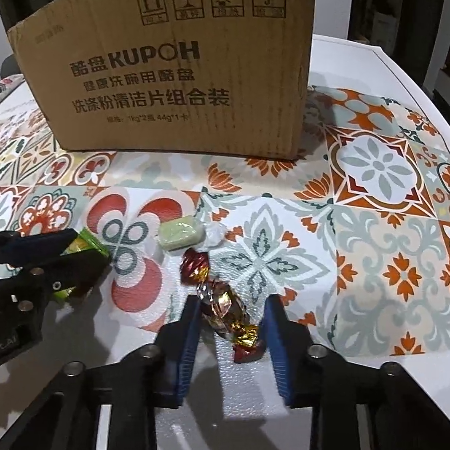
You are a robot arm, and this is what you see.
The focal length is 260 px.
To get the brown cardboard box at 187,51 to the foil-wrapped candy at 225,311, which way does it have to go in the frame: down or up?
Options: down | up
down
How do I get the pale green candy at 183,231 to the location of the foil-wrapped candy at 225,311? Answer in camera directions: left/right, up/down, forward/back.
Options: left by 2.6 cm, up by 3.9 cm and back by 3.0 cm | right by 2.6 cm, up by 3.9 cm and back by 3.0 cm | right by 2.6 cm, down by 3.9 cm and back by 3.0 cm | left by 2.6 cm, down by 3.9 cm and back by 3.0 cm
right by 2.6 cm, down by 3.9 cm and back by 3.0 cm
